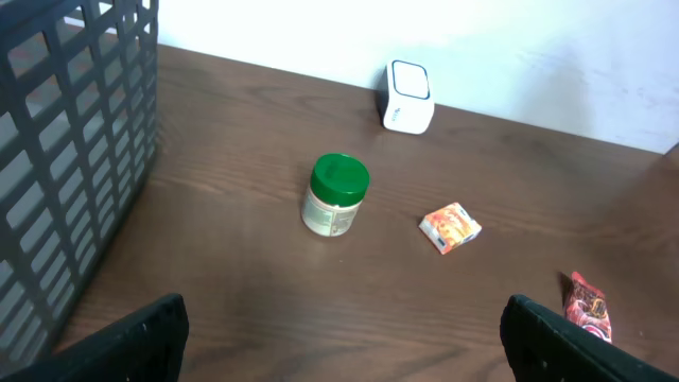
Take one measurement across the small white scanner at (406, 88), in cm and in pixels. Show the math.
True size ≈ 12.9 cm
Endpoints: (400, 130), (411, 62)
Size in pixels = sqrt((411 - 400)^2 + (130 - 62)^2) = 69 px
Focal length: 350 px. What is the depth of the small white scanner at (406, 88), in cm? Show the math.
Distance from the camera = focal length * true size / size in pixels = 350 * 12.9 / 69 = 65.4 cm
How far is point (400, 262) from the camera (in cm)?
43.2
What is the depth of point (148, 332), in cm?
7.9
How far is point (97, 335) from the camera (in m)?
0.070
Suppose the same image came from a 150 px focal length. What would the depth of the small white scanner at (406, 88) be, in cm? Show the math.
Distance from the camera = focal length * true size / size in pixels = 150 * 12.9 / 69 = 28.0 cm
